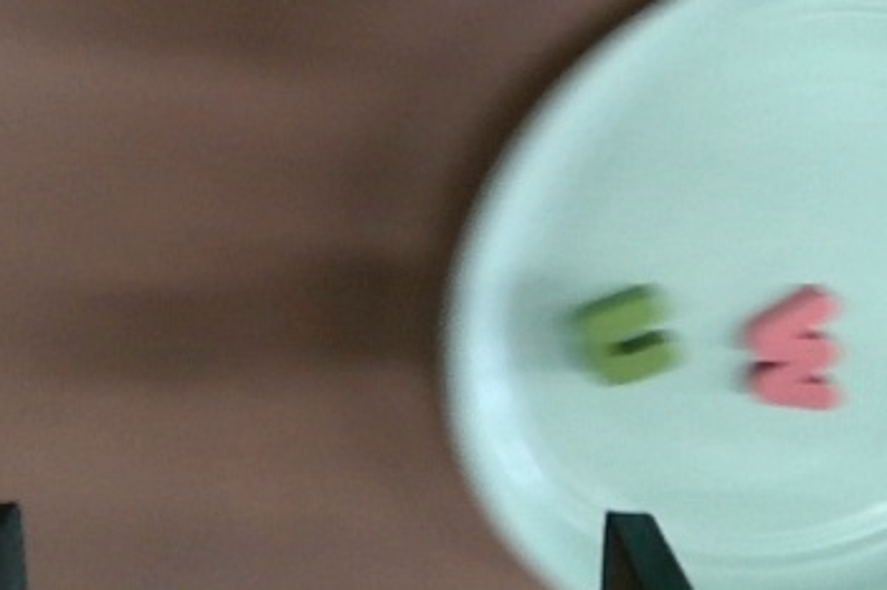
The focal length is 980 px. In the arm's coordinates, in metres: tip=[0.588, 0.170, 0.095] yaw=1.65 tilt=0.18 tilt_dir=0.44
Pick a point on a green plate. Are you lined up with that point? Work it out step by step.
Green plate: pixel (837, 145)
Spot straight below the gripper: (317, 298)
Offset right in the image ≈ 0.134 m
Offset up in the image ≈ 0.040 m
Image right, in the arm's axes = (cos(yaw), sin(yaw)) = (cos(1.65), sin(1.65)) = (-0.079, 0.997)
Image up, in the arm's axes = (-sin(yaw), cos(yaw)) = (-0.997, -0.079)
Move = offset right * image right + offset up * image up = 0.134 * (-0.079, 0.997) + 0.040 * (-0.997, -0.079) = (-0.050, 0.130) m
New position = tip + move = (0.588, 0.170) + (-0.050, 0.130) = (0.538, 0.300) m
Length of the move = sqrt((-0.050)^2 + 0.130^2) = 0.139 m
Lined up (within 0.02 m)? 0.139 >= 0.02, so no
